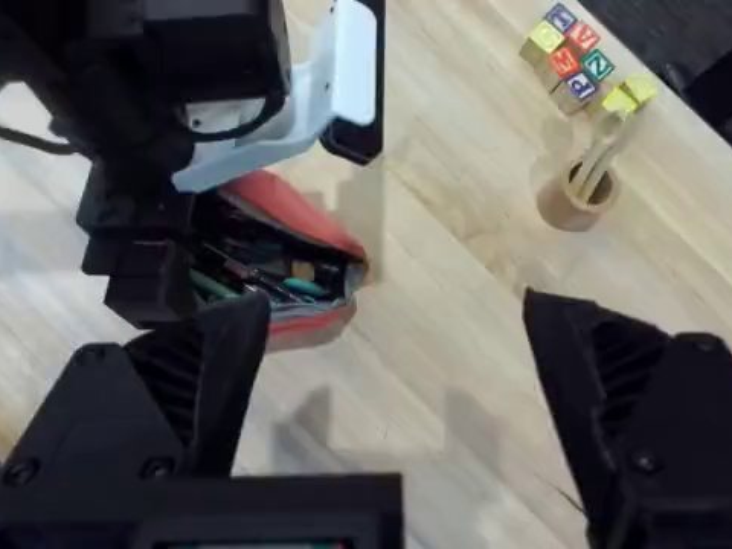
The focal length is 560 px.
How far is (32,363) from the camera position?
47.7 centimetres

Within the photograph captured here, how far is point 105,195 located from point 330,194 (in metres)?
0.237

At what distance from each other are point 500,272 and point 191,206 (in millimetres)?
315

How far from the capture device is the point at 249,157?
305mm

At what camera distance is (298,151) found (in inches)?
11.69

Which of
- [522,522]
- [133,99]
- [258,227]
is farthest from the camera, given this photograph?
[522,522]

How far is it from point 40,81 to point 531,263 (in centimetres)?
43.4

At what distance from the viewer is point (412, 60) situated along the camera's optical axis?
0.582 meters

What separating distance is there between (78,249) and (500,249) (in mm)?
387

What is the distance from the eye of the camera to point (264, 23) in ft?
0.770

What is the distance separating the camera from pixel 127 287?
0.335 metres

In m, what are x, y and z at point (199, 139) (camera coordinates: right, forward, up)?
(-0.093, 0.315, 0.075)

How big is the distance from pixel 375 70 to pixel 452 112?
0.302 meters

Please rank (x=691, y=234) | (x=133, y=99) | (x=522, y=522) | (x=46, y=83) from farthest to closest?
(x=691, y=234) → (x=522, y=522) → (x=133, y=99) → (x=46, y=83)

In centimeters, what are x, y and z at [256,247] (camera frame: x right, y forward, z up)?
(-9.3, 48.4, 2.3)

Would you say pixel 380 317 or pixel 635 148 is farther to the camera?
pixel 635 148

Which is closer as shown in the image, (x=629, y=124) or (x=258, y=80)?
(x=258, y=80)

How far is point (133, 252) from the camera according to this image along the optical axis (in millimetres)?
341

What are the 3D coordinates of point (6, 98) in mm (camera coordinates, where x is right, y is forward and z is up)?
(-326, 522, 161)

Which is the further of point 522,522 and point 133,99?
point 522,522

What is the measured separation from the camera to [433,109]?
22.55 inches

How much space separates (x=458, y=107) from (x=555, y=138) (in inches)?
4.31

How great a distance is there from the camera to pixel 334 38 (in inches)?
11.47
